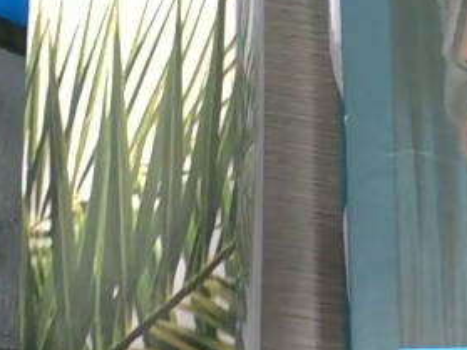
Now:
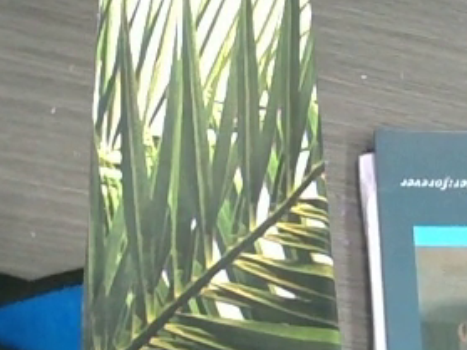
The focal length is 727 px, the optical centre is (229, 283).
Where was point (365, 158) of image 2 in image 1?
out of view
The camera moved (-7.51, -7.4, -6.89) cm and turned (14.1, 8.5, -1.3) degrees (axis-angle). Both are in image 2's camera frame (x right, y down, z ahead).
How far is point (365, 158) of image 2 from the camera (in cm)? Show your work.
Match in image 1: out of view, so can't triangulate
Estimated depth ≈ 38.7 cm
